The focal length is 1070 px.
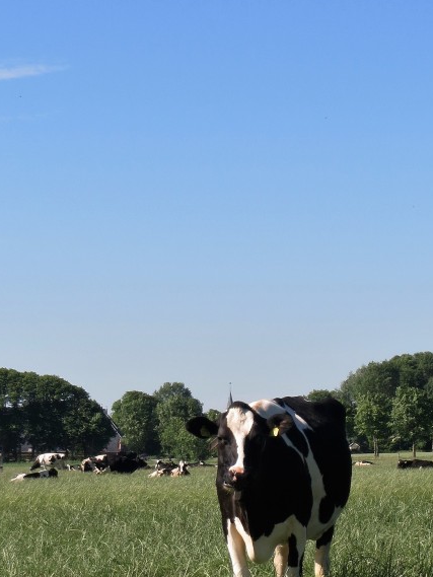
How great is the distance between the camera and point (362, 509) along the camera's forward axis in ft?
58.0

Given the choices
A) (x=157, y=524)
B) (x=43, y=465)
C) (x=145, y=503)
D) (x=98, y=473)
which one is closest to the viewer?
(x=157, y=524)

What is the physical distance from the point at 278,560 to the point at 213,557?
98 cm

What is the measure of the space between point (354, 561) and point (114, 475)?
103ft

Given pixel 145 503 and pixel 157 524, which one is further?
pixel 145 503

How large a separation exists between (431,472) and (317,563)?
27.8 metres

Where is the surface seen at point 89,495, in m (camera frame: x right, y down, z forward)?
(-2.85, 4.67, 23.71)

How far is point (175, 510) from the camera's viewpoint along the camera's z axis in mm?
19118

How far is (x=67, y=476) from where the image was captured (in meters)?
43.1

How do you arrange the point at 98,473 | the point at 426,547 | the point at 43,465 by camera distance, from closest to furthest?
1. the point at 426,547
2. the point at 98,473
3. the point at 43,465

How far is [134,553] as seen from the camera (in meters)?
11.4

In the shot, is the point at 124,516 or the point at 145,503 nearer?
the point at 124,516

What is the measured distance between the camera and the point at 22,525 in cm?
1667

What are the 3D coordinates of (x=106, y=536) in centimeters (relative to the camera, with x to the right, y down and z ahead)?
(-143, 325, 1372)

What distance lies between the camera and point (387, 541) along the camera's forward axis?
1257cm

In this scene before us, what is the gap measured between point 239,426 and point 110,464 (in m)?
44.9

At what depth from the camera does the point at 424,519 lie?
53.8 ft

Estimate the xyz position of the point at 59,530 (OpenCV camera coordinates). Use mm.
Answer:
(-2270, 3503, 15155)

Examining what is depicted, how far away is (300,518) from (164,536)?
3863mm

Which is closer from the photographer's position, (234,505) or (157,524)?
(234,505)

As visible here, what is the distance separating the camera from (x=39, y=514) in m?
18.6

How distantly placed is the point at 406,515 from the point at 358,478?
16220mm

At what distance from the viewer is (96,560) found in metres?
11.0
